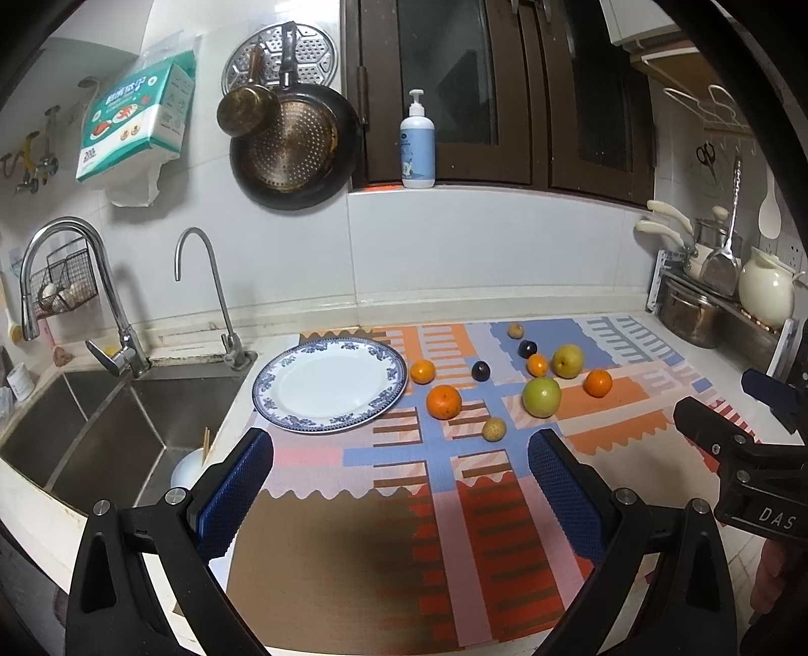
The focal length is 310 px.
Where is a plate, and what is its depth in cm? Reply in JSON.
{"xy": [335, 383], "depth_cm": 42.4}
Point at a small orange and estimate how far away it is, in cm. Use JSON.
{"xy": [444, 401], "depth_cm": 34.5}
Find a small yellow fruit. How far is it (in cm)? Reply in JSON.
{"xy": [495, 429], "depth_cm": 31.3}
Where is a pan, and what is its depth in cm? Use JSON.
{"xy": [301, 160], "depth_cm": 40.2}
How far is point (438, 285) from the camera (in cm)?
57.0
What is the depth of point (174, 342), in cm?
55.5
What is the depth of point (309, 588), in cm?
18.3
